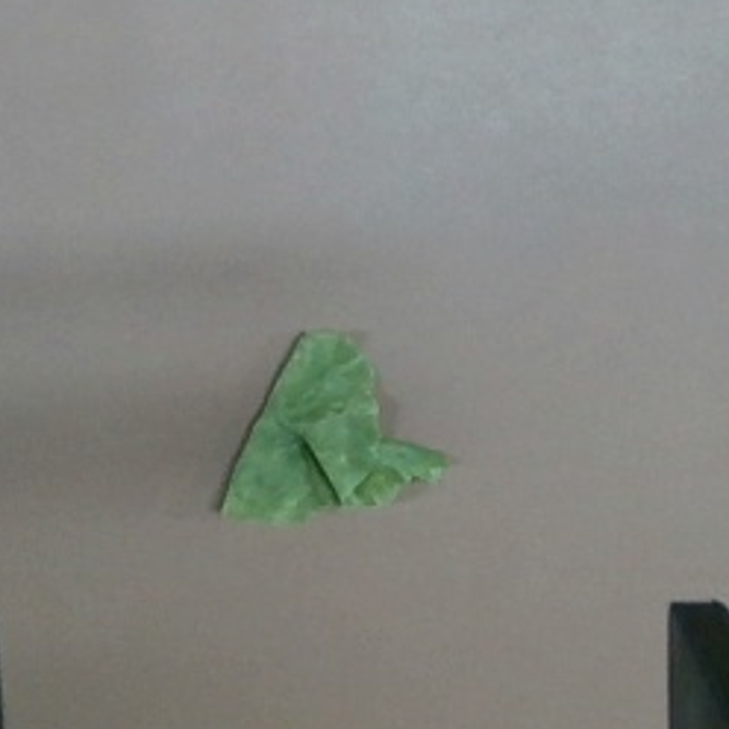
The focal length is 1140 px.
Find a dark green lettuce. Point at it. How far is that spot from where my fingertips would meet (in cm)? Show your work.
Where the fingertips would meet: at (338, 621), depth: about 16.4 cm
Dark green lettuce: at (324, 439), depth: about 61.6 cm
Forward = object depth - fingertip depth = 61.6 - 16.4 = 45.2 cm
Right of the fingertips: about -3.7 cm
Down from the fingertips: about 6.6 cm
Straight-line distance = sqrt(forward^2 + right^2 + down^2) = sqrt(45.2^2 + (-3.7)^2 + 6.6^2) = 45.8 cm
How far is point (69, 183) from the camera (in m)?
0.61
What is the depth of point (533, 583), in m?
0.64
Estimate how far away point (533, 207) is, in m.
0.62
